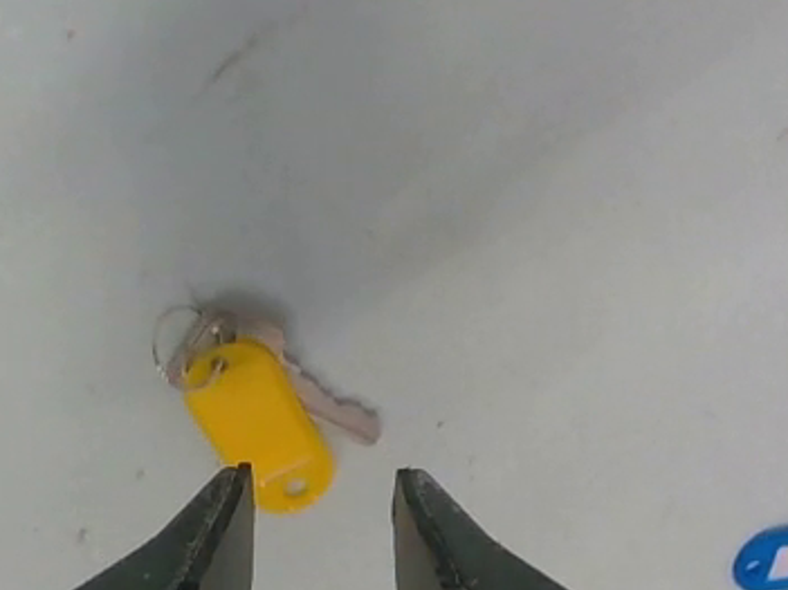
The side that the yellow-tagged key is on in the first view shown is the left.
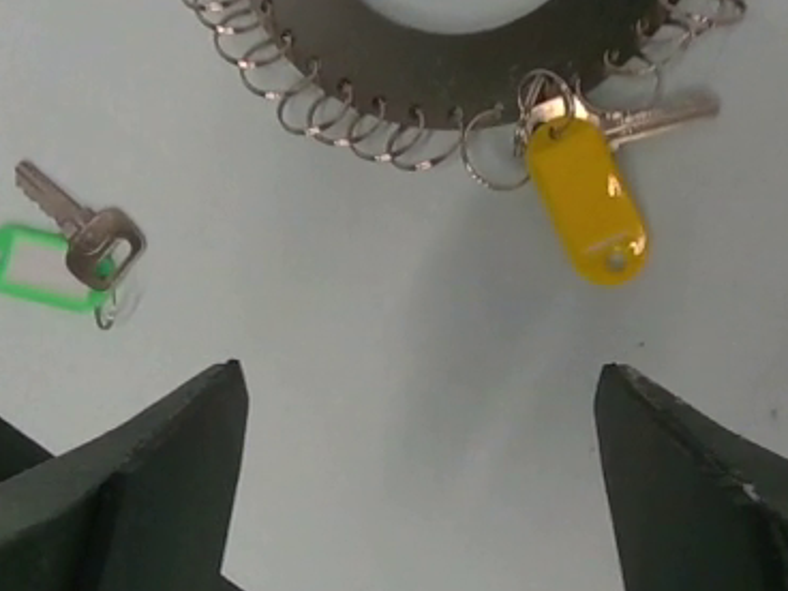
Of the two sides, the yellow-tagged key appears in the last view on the right.
